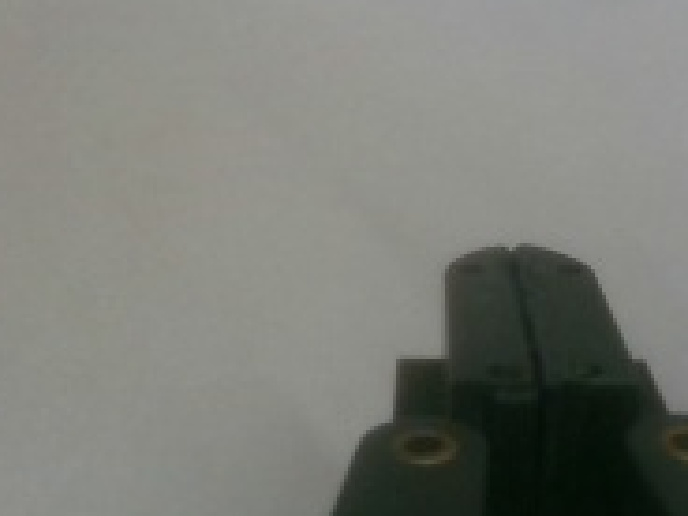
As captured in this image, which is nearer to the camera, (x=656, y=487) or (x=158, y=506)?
(x=656, y=487)

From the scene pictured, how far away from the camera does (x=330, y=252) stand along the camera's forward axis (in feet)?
0.621

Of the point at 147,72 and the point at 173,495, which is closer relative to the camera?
the point at 173,495

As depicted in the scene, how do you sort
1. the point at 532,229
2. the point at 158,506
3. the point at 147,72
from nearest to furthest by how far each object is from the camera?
the point at 158,506, the point at 532,229, the point at 147,72

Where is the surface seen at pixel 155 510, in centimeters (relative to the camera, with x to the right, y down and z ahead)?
(-3.5, 4.8, 16.0)

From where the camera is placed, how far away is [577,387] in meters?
0.078

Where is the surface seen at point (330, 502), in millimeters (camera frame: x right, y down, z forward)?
(-2, 48, 160)

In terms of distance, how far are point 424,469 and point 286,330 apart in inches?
4.40

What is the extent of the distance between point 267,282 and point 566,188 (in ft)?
0.250

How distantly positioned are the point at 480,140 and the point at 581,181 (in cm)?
2.8

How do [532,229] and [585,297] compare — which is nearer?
[585,297]

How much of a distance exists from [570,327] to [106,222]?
0.134m

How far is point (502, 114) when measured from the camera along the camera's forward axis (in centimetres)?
21.0

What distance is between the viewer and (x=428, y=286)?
0.184 metres

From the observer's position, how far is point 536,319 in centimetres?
9.1

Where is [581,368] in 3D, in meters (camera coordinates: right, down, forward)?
(0.024, 0.011, 0.081)

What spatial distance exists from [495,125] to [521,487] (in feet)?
0.467

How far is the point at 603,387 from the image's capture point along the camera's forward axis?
7.8 centimetres

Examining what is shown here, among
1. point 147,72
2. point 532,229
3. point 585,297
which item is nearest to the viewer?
point 585,297

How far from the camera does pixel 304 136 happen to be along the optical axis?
207mm

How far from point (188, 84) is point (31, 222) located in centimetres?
5.3

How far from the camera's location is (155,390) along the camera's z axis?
173 mm

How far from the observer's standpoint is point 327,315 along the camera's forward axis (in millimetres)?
181
